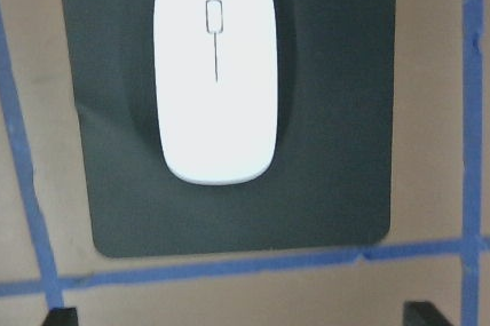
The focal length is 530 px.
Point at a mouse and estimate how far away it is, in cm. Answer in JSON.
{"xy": [214, 26], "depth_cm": 24.7}
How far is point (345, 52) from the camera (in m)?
0.270
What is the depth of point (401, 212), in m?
0.291
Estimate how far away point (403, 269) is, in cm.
30.1
